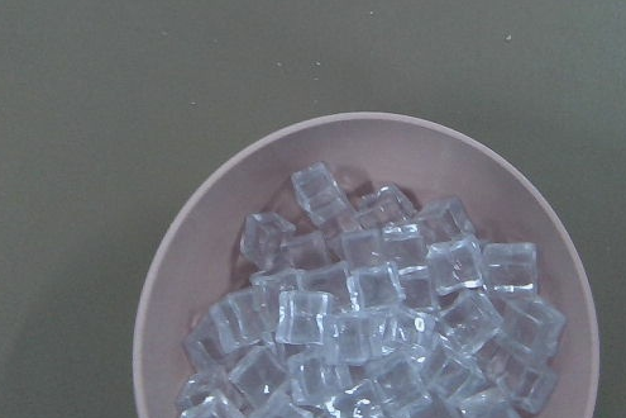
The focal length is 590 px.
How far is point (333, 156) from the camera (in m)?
0.300
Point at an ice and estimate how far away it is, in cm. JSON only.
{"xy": [302, 308], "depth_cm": 28.0}
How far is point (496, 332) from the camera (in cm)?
28.7
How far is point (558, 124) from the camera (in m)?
0.375
